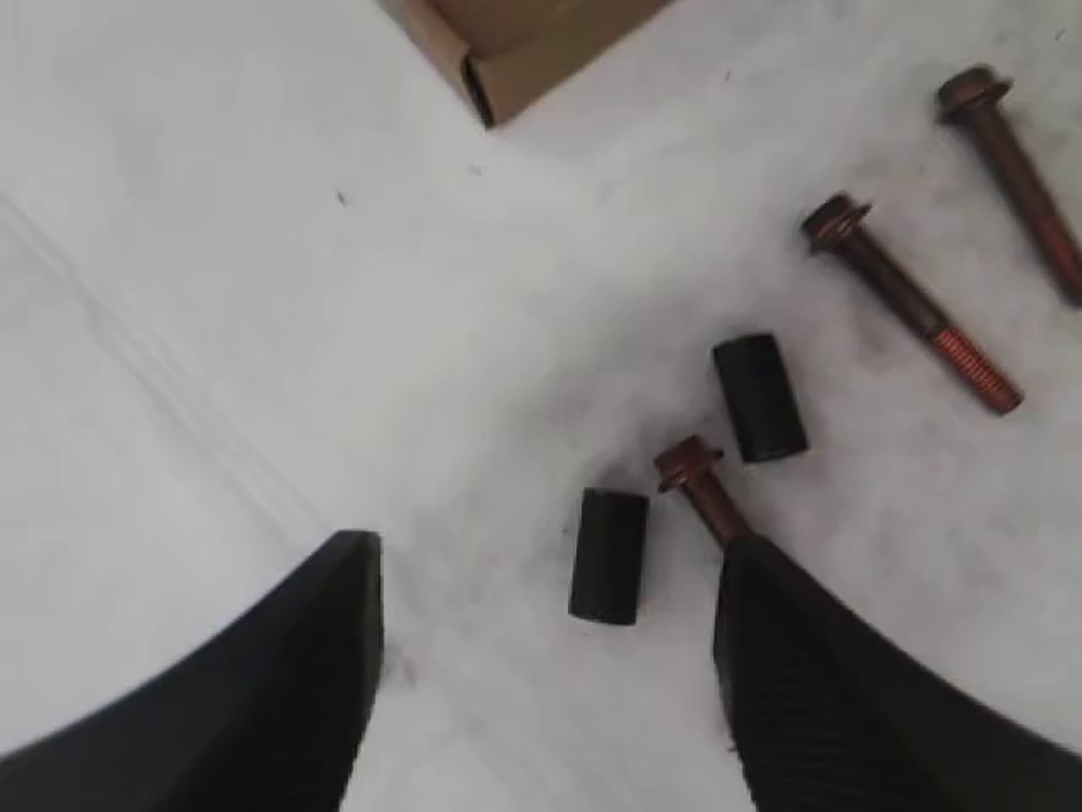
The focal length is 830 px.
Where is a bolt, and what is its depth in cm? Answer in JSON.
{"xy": [836, 229], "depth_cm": 23.5}
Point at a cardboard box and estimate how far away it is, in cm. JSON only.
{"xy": [524, 60], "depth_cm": 23.9}
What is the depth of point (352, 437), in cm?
24.8
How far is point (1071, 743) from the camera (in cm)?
7.0
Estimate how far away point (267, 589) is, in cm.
9.5
